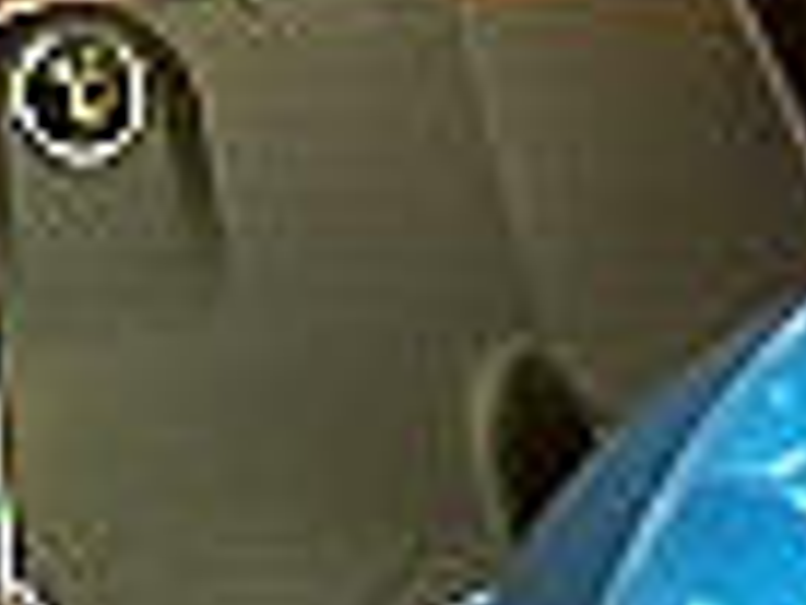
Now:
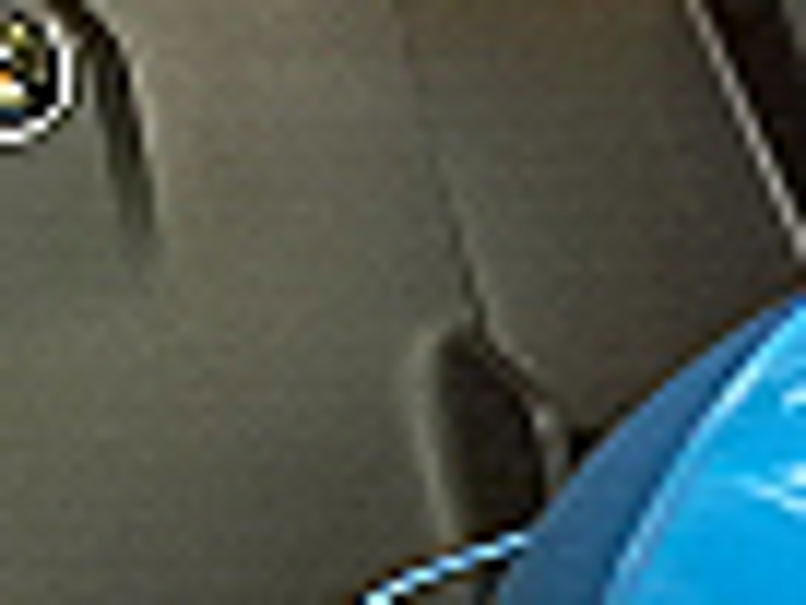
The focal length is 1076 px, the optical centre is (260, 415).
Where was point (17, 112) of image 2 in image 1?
[88, 135]
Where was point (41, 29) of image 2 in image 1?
[113, 53]
